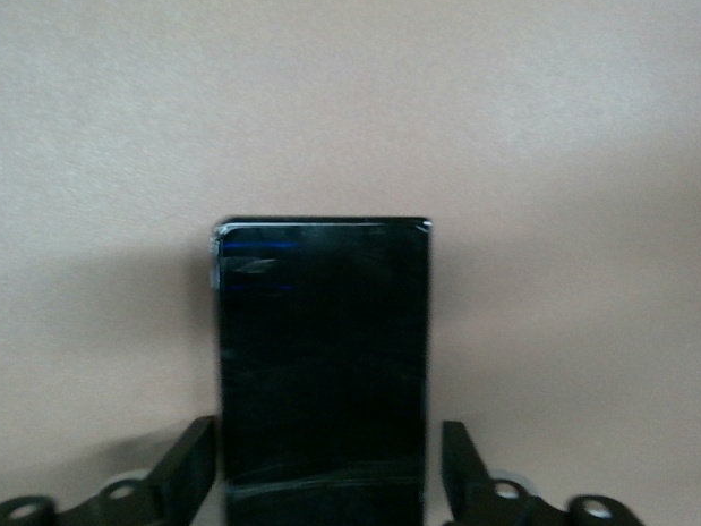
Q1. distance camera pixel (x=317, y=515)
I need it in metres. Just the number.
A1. 0.137

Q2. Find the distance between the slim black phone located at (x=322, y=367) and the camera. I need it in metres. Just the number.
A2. 0.133

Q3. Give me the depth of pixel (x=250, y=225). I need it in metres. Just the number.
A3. 0.128

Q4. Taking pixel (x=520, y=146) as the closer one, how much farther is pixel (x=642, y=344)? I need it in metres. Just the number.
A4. 0.030

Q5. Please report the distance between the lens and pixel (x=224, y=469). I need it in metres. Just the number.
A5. 0.134

